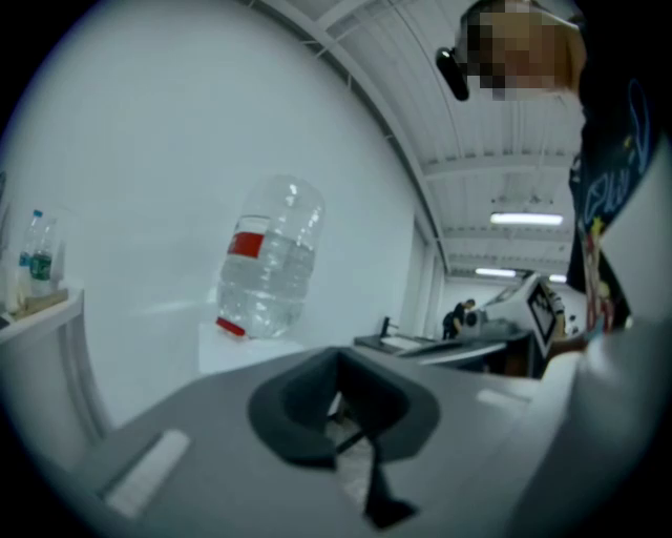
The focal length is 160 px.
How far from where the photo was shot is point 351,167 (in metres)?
0.98

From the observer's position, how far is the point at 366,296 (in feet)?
3.85

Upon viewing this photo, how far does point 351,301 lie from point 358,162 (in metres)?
1.00

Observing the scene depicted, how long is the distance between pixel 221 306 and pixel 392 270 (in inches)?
55.11

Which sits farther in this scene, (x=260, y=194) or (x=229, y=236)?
(x=229, y=236)

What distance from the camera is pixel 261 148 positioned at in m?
0.56

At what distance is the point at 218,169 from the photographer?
453mm

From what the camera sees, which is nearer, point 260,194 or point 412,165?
point 260,194

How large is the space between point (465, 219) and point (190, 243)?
3424 millimetres

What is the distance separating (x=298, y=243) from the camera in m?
0.39

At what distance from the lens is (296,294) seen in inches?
15.78

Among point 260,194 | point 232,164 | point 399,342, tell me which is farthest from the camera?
point 399,342

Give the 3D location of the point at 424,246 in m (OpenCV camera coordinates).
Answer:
(1.788, -0.448, 3.003)

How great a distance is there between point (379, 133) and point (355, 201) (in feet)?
3.13

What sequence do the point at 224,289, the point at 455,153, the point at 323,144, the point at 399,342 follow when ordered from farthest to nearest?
1. the point at 455,153
2. the point at 399,342
3. the point at 323,144
4. the point at 224,289

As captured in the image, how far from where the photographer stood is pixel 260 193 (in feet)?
1.19

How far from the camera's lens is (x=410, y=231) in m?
1.81

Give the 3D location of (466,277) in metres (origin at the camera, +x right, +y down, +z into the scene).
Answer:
(3.604, 0.273, 3.710)

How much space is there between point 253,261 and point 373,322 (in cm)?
115.8

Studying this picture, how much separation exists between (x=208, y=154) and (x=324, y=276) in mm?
765

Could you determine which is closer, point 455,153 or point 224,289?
point 224,289

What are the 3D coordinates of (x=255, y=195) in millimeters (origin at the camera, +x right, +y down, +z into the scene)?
(-216, -190, 369)

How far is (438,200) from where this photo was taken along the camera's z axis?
2131 mm
